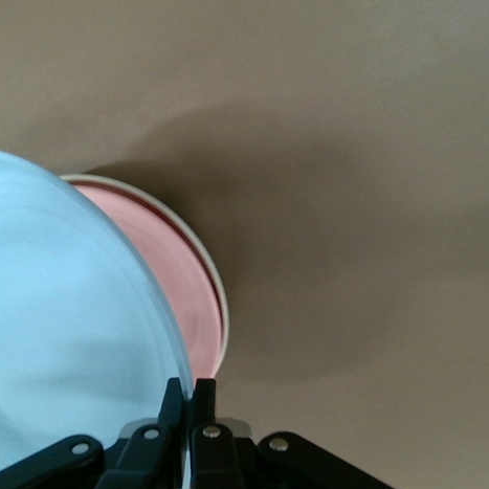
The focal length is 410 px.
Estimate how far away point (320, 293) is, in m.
0.284
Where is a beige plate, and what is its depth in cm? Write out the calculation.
Pixel: (207, 275)
Endpoints: (111, 179), (224, 351)
Apparent span = √((224 - 111)² + (351 - 179)²) = 206 px
Actual span ≈ 14.0 cm
Distance = focal length × actual span / apparent span = 410 × 14.0 / 206 = 27.9 cm
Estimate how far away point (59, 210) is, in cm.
17.0
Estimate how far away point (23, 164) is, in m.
0.160
